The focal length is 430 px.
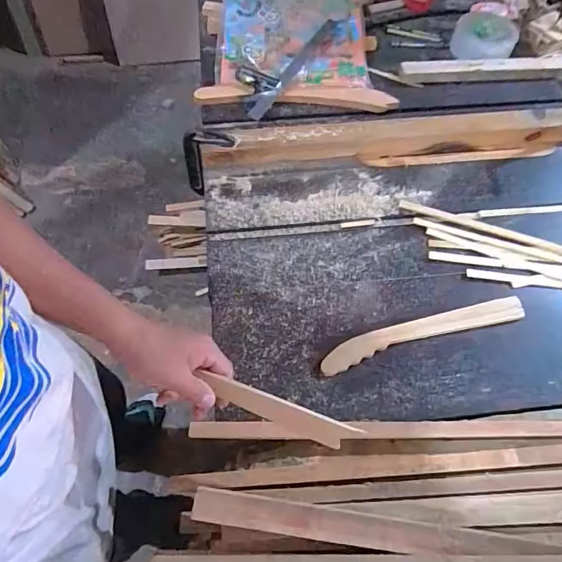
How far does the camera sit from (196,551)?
49.3 centimetres

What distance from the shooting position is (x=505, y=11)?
951mm

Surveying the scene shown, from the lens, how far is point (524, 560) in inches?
17.72

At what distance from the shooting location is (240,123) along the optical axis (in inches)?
34.11

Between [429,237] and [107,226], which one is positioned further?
[107,226]

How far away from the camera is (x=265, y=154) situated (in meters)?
0.779

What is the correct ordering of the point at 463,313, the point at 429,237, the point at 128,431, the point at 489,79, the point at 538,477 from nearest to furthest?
the point at 538,477, the point at 463,313, the point at 429,237, the point at 489,79, the point at 128,431

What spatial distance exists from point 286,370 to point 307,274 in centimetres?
16.0

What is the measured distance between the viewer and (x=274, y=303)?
66.1cm

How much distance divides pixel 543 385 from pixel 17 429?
63.4cm

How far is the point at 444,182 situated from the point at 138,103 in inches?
73.09

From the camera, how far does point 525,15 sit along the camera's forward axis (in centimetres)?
201.7

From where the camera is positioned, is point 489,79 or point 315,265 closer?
point 315,265

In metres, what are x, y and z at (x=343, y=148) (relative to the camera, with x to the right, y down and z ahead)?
(0.113, -0.238, 0.782)

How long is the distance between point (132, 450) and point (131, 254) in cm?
78.0

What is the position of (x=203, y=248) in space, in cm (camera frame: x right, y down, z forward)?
(-29.6, -12.3, 165.6)

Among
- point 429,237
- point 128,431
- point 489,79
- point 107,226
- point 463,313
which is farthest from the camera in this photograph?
point 107,226

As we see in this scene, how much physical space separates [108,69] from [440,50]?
2.198 m

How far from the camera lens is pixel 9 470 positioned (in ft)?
1.092

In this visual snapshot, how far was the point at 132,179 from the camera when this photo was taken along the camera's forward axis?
6.554 ft

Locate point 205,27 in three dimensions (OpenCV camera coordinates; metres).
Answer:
(-0.178, -0.598, 1.024)

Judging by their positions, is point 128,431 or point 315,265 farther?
point 128,431

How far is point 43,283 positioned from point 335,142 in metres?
0.536
